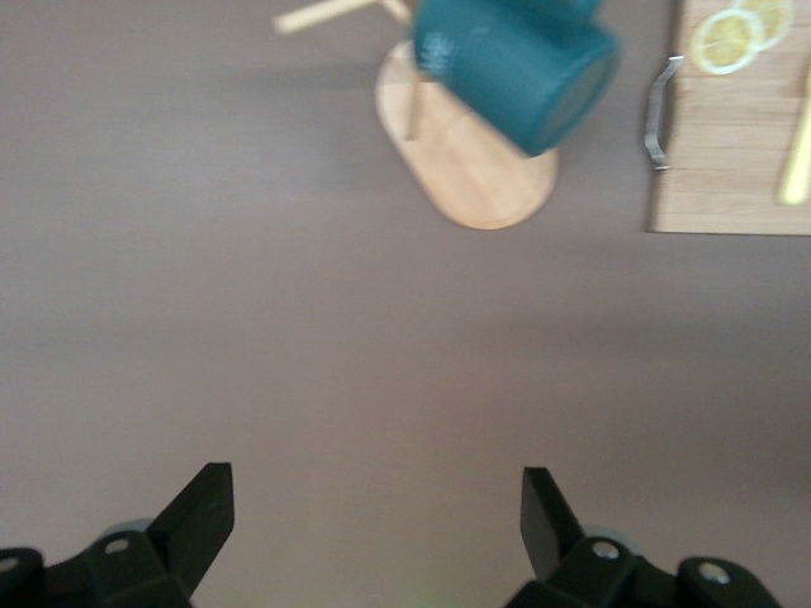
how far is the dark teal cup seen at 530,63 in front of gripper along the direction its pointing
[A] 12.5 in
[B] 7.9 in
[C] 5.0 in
C
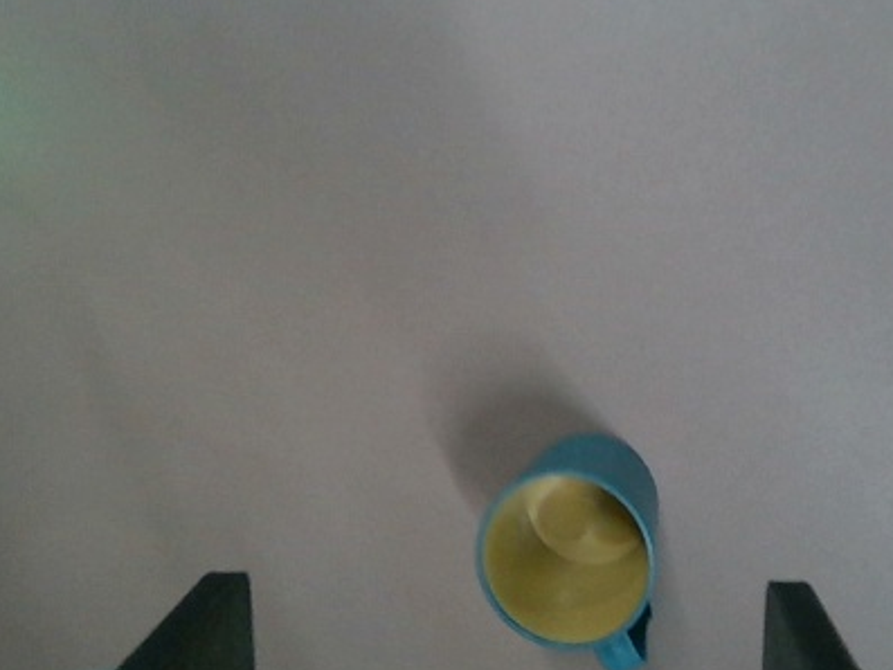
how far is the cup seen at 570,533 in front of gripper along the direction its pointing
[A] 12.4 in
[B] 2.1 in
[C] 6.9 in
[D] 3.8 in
A
